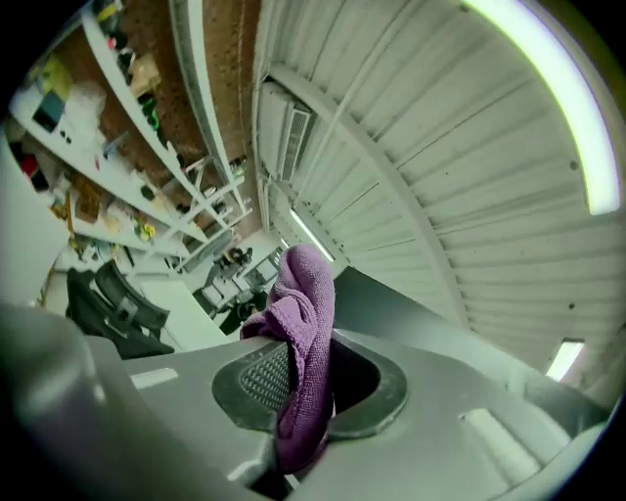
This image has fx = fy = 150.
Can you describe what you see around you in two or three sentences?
A purple cloth is right in front of me, at my grey gripper. Behind it is a workshop-like room with cluttered white shelves on the left and a dark chair below them. The pale ceiling has ribbed panels and several bright lights.

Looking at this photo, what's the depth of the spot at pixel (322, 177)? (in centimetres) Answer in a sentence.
The spot at pixel (322, 177) sits about 196 centimeters away.

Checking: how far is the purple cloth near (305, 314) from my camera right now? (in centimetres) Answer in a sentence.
I'd estimate 9 centimeters.

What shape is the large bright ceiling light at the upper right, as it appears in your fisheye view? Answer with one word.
Curved

